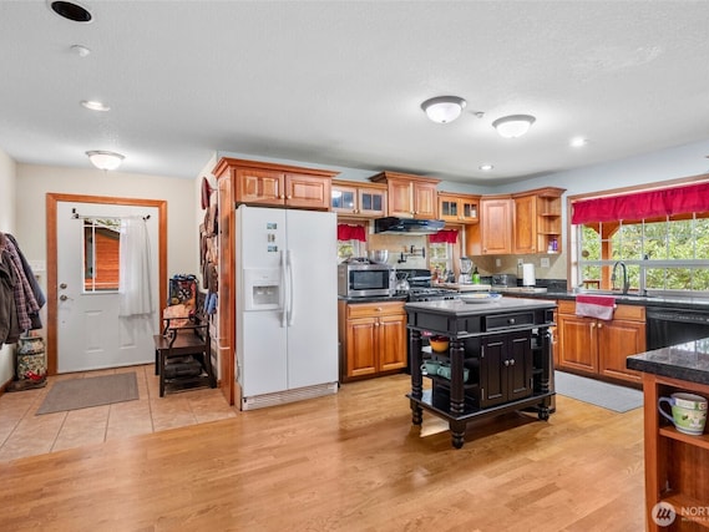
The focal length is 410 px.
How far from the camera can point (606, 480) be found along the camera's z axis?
2344 mm

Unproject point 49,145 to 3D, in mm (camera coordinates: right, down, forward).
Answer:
(-2961, -1174, 4103)

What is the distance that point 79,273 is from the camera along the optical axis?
5152mm

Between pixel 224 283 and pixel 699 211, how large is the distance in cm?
482

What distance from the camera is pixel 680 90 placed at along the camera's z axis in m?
2.81

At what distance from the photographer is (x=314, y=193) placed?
414 centimetres

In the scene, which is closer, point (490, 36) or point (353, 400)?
point (490, 36)

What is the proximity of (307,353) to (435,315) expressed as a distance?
1.45 m

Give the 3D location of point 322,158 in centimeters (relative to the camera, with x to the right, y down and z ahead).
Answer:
(-36, -122, 470)

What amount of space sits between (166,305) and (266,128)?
10.1 feet

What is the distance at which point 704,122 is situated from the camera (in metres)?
3.46

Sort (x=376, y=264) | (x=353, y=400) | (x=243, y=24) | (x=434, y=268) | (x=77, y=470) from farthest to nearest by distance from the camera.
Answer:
1. (x=434, y=268)
2. (x=376, y=264)
3. (x=353, y=400)
4. (x=77, y=470)
5. (x=243, y=24)

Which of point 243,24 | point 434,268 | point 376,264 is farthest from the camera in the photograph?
point 434,268

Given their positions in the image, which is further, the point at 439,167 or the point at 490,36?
the point at 439,167

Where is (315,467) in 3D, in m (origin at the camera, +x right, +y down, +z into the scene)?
(-0.24, 1.27, 2.60)

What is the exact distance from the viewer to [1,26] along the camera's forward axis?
2091mm

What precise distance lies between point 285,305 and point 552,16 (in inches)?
112

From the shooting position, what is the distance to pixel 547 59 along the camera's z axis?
2394 millimetres

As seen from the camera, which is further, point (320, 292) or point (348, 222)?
point (348, 222)

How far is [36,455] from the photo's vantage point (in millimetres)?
2855

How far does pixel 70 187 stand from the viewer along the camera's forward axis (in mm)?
5088

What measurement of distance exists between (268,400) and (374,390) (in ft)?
3.45

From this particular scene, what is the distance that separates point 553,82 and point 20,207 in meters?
5.60
